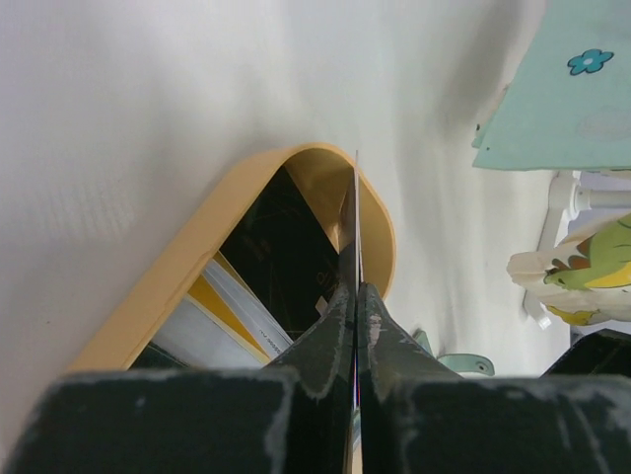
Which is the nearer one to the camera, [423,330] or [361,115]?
[361,115]

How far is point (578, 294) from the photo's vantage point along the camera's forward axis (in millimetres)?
210

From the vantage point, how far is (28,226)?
161 millimetres

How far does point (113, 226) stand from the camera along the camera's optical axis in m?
0.180

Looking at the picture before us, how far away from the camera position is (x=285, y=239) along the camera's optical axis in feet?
0.688

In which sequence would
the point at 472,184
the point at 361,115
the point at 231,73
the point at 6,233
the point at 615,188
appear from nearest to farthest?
the point at 6,233
the point at 231,73
the point at 361,115
the point at 472,184
the point at 615,188

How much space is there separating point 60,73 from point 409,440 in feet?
0.602

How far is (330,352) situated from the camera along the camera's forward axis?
0.281 feet

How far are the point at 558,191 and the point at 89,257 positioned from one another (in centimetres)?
53.8

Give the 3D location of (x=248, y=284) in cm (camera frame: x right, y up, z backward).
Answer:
(-2.8, -2.1, -19.0)

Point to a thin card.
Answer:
(356, 217)

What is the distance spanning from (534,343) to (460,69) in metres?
0.366

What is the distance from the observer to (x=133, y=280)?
0.614 ft

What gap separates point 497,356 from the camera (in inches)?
17.53

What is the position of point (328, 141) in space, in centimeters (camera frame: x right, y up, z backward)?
(0.9, 5.7, -25.7)

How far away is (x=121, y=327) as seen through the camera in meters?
0.168

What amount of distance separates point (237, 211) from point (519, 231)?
39.6 centimetres

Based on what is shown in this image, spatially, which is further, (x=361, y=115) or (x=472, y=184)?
(x=472, y=184)
